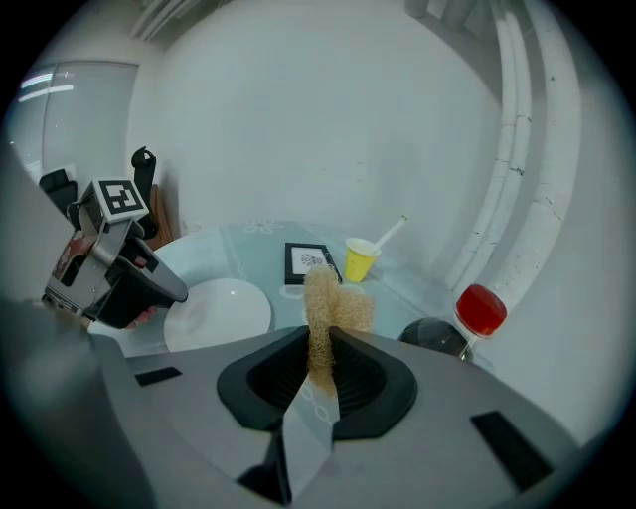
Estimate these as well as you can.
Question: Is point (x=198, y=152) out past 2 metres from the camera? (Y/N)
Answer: N

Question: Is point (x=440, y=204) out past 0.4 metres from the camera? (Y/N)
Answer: Y

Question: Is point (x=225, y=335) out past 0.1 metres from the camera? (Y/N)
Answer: Y

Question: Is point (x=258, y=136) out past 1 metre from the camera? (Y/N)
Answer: N

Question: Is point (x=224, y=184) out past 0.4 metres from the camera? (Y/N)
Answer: Y

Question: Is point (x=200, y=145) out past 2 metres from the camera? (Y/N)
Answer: N

